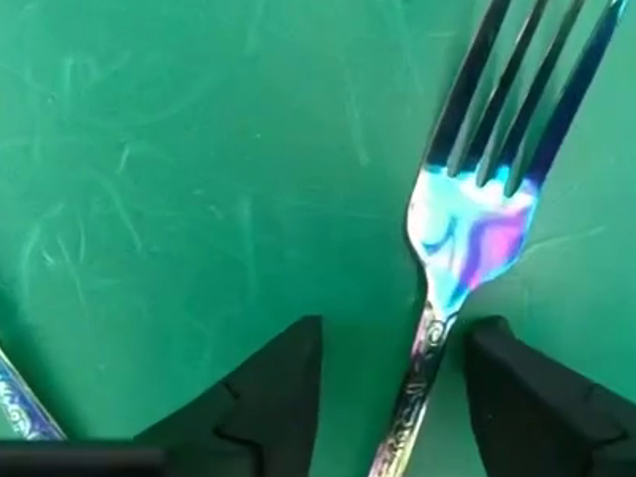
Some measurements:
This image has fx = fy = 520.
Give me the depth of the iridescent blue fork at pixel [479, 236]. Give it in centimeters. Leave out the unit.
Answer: 9.5
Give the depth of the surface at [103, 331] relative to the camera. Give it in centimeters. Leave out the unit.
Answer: 10.3
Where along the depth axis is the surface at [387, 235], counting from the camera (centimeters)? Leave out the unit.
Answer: 9.8
